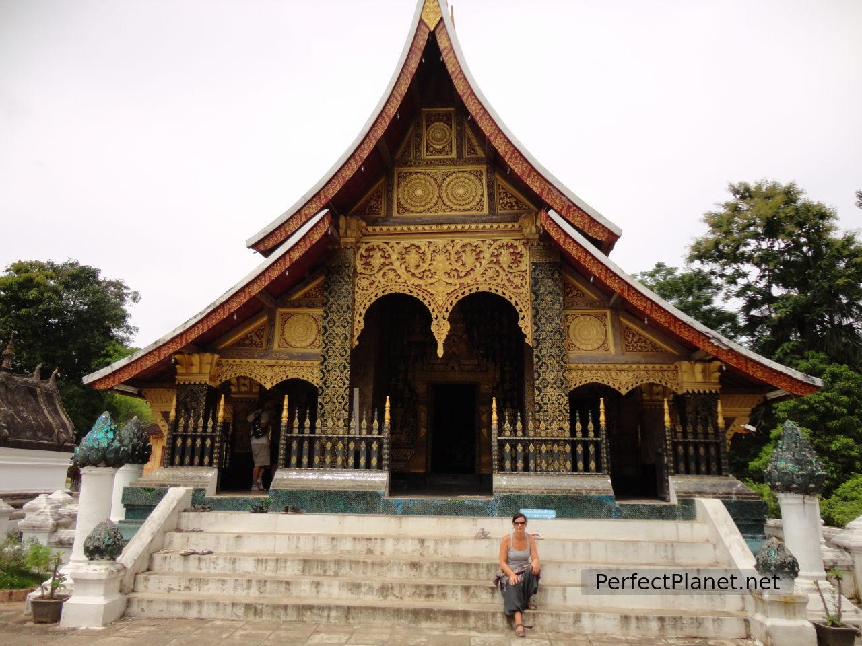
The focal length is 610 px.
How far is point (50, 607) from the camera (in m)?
5.008
